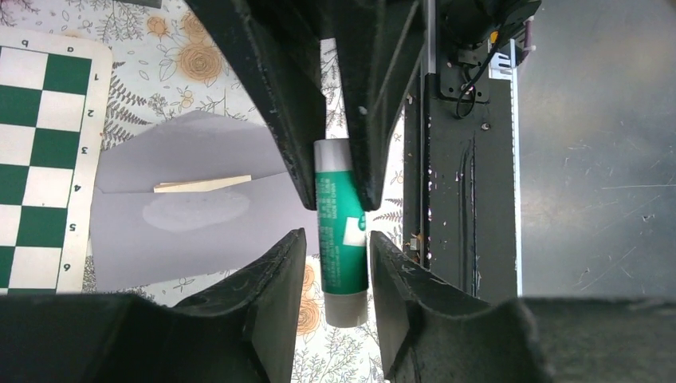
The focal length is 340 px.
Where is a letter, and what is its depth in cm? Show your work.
Pixel: (199, 186)
Edges: (154, 190), (250, 181)
Size in pixels = √((250 − 154)² + (190 − 181)²) = 96 px
Actual size ≈ 9.5 cm
Distance = focal length × actual size / size in pixels = 340 × 9.5 / 96 = 33.6 cm
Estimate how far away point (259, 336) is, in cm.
7.3
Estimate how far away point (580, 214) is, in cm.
45.8
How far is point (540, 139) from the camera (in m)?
0.455
